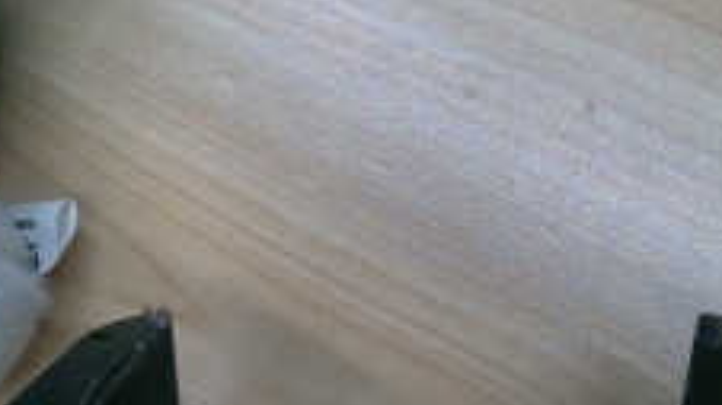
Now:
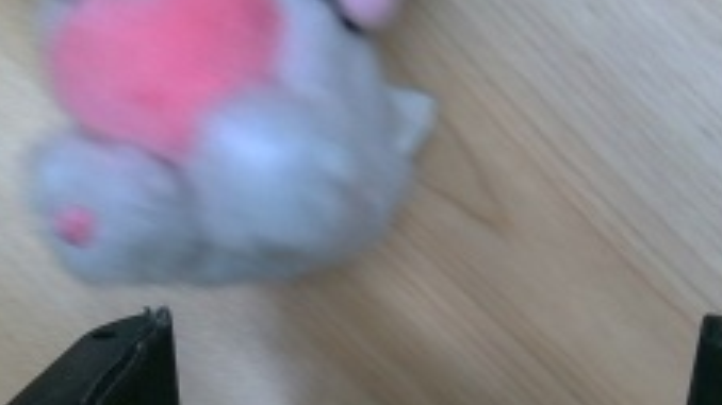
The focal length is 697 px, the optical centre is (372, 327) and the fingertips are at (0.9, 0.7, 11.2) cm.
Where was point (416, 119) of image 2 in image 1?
[56, 226]
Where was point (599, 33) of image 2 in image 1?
[243, 96]
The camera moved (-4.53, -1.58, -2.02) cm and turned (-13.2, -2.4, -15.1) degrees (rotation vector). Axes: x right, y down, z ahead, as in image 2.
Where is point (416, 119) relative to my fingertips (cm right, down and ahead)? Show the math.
Match in image 1: (56, 226)
Lens distortion: small
Without the rotation = (56, 226) rotated by (13.2, 2.4, 15.1) degrees = (129, -24)
Shift in x = 129 - 416 = -287 px
Pixels from centre = 129 - 372 = -243 px
Depth = (focal length × move right - pixels from centre × move ahead) / shift = (697 × (-4.53) - (-243) × (-2.02)) / (-287) = (-3157.41 - 490.86) / (-287) = -3648.27 / (-287) = 12.7 cm
Right of the camera = (x - centre x) × depth / focal length = (416 - 372) × 12.7 / 697 = 0.8 cm
Down from the camera = (y - centre y) × depth / focal length = (119 - 327) × 12.7 / 697 = -3.8 cm
Offset = (right, down, depth) - fingertips = (0.8, -3.8, 12.7) - (0.9, 0.7, 11.2) = (-0.1, -4.5, 1.5) cm
Would closing now pinch that exact spot? no
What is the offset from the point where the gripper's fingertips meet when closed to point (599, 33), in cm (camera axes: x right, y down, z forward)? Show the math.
Match in image 1: (243, 96)
Lens distortion: small
Without the rotation = (243, 96) rotated by (13.2, 2.4, 15.1) degrees = (354, -123)
Shift in x = 354 - 599 = -245 px
Pixels from centre = 354 - 372 = -18 px
Depth = (focal length × move right - pixels from centre × move ahead) / shift = (697 × (-4.53) - (-18) × (-2.02)) / (-245) = (-3157.41 - 36.36) / (-245) = -3193.77 / (-245) = 13.0 cm
Right of the camera = (x - centre x) × depth / focal length = (599 - 372) × 13.0 / 697 = 4.2 cm
Down from the camera = (y - centre y) × depth / focal length = (33 - 327) × 13.0 / 697 = -5.5 cm
Offset = (right, down, depth) - fingertips = (4.2, -5.5, 13.0) - (0.9, 0.7, 11.2) = (3.3, -6.2, 1.8) cm
Would closing now pinch that exact spot? no
